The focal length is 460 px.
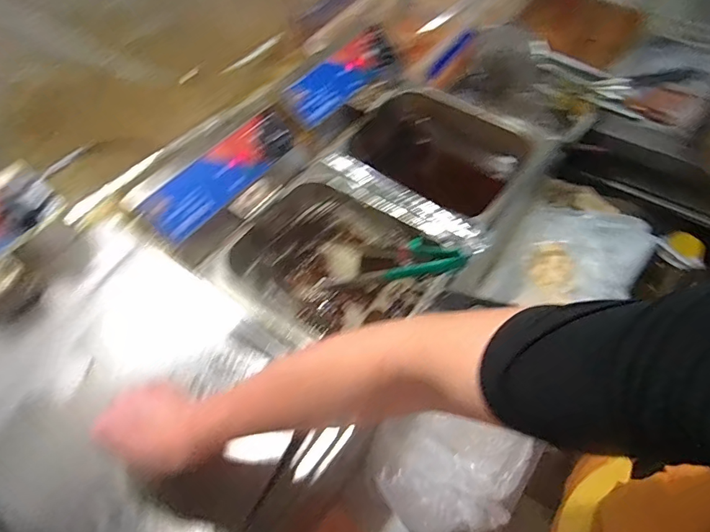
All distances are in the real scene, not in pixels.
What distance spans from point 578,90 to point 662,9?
0.444m

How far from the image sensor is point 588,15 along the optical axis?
1295 mm

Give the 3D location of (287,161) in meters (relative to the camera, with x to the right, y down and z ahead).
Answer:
(-0.110, -0.175, 0.785)

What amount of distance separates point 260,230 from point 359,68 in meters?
0.357

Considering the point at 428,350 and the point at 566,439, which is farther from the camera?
the point at 428,350

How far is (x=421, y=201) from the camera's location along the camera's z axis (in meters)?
0.757

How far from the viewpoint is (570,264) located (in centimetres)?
80.5

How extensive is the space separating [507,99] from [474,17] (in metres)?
0.287

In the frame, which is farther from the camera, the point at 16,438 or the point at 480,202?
the point at 480,202

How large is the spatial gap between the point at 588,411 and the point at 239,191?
61.4 centimetres

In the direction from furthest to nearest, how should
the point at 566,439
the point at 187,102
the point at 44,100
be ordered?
the point at 187,102
the point at 44,100
the point at 566,439

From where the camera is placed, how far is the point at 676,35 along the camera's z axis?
1.171 metres

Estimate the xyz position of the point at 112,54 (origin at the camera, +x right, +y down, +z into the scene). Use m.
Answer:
(-0.413, -0.366, 0.841)

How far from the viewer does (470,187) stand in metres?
0.984

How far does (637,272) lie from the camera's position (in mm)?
776

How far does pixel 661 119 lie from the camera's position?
0.942m

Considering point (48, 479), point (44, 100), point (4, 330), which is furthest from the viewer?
point (44, 100)

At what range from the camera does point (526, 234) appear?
836mm

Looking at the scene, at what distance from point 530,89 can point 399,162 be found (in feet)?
1.243

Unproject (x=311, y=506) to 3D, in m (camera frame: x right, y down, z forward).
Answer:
(-0.056, 0.321, 0.627)

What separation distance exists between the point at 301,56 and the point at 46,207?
2.090 ft

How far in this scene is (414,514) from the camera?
2.065 feet
